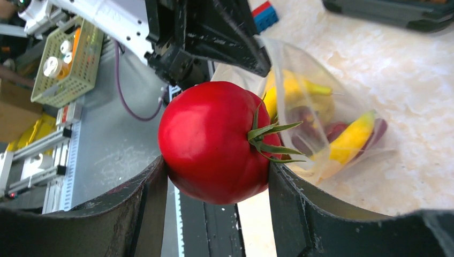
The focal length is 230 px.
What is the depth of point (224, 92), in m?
0.131
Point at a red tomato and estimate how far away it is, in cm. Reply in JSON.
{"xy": [218, 166], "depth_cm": 12.1}
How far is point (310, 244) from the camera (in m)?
0.077
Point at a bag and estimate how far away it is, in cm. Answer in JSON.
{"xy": [341, 136], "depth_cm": 29.0}
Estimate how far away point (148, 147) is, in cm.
55.6
